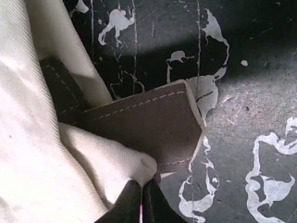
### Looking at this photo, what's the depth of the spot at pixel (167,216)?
3.9 in

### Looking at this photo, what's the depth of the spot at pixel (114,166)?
6.2 in

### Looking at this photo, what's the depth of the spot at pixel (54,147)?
6.6 in

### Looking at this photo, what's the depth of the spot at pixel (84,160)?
6.6 in

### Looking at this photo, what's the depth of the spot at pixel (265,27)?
5.5 in

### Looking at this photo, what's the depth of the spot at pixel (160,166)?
6.5 in

